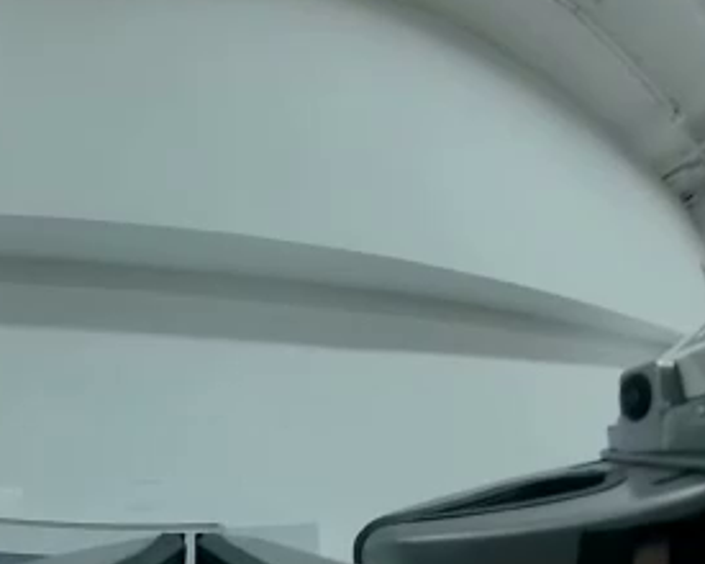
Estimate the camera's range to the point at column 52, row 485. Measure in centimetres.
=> 45.7 centimetres
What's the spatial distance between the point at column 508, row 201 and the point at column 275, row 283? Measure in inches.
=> 34.0 inches
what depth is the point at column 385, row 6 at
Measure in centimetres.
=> 175.7 centimetres
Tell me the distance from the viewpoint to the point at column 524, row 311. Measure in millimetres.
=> 1343 millimetres
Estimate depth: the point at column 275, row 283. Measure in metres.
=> 0.886 metres
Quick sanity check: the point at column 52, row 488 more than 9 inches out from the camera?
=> yes
